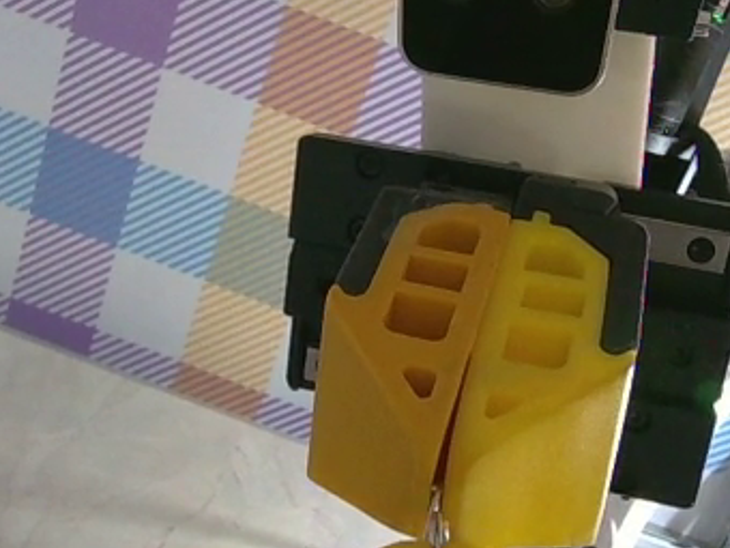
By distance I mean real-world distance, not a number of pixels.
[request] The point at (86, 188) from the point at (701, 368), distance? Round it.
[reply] approx. 71 cm
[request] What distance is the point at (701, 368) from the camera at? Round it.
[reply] approx. 18 cm
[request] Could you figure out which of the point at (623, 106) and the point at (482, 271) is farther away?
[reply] the point at (623, 106)
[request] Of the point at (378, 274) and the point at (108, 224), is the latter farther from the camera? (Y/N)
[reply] Y
